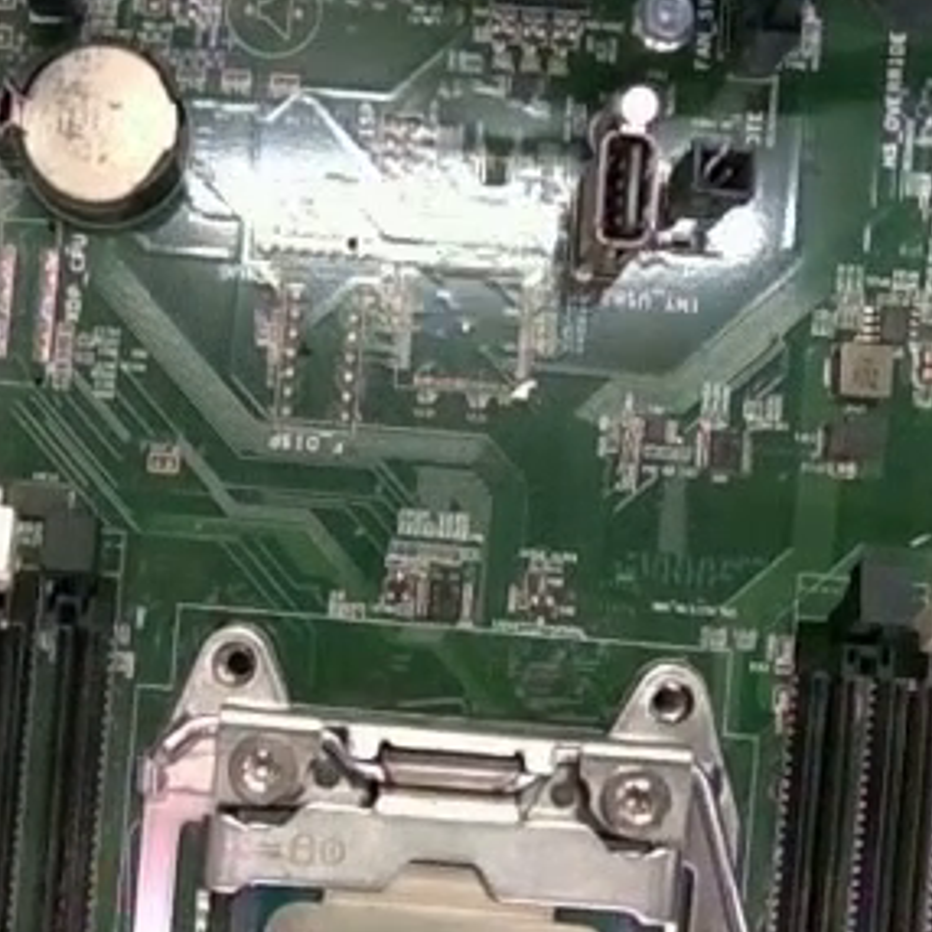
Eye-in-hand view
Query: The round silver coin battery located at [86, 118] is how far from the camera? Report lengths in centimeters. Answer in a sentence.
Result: From the lens, the round silver coin battery located at [86, 118] is about 16.2 centimeters away.
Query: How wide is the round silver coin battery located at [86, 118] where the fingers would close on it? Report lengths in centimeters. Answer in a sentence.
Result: The span of the round silver coin battery located at [86, 118] from edge to edge is 2.4 centimeters.
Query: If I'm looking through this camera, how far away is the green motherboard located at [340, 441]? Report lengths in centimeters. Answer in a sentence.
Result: Looking through the camera, the green motherboard located at [340, 441] is about 16.7 centimeters away.
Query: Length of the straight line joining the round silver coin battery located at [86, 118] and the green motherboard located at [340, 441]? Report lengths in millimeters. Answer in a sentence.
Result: In the real scene, the round silver coin battery located at [86, 118] and the green motherboard located at [340, 441] are separated by 52 millimeters, point to point.
